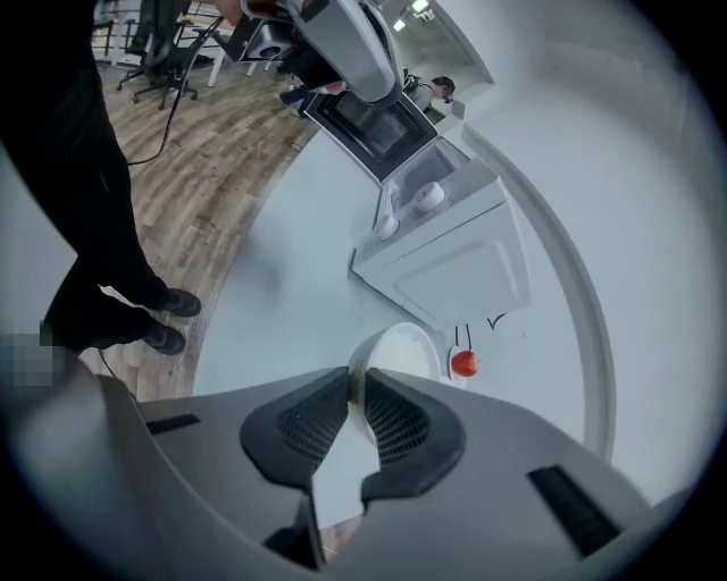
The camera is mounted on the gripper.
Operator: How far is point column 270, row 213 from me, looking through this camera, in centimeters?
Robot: 23.7 cm or so.
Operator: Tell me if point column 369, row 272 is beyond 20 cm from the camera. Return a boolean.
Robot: true
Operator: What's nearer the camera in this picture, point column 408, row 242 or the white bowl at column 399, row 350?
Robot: I'd say the white bowl at column 399, row 350.
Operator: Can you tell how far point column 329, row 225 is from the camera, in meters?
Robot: Estimated at 0.318 m.
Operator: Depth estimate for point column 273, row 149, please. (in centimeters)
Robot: Maybe 125.0 cm.
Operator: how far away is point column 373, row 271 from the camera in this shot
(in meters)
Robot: Somewhere near 0.280 m.
